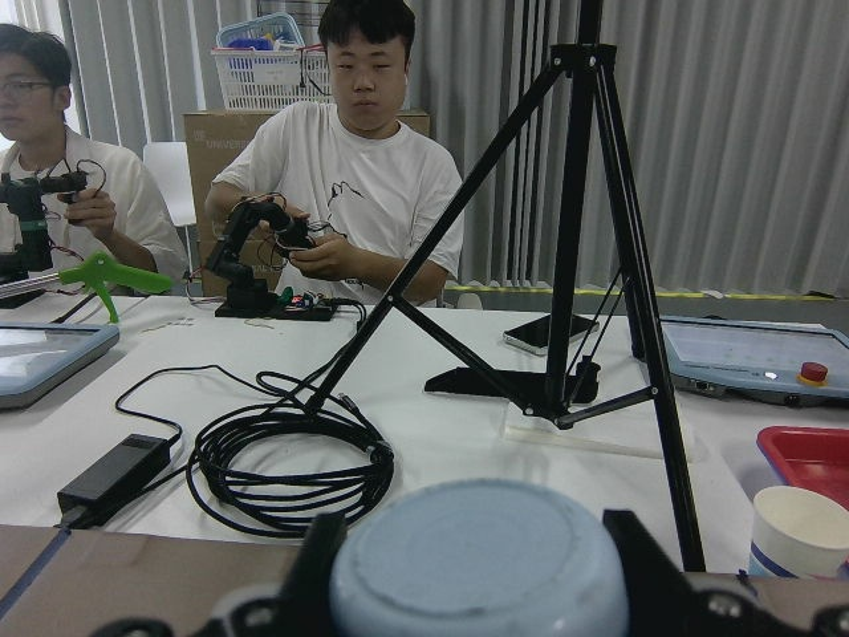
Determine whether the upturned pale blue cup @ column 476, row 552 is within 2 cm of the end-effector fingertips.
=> no
